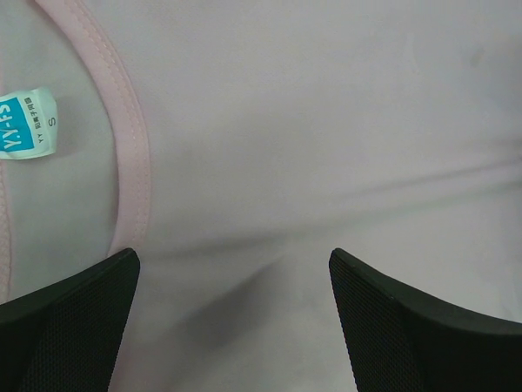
Compared with the jaws, the blue neck label is off to the left.
The fingertips would come level with the blue neck label after a forward move of 1.2 inches.
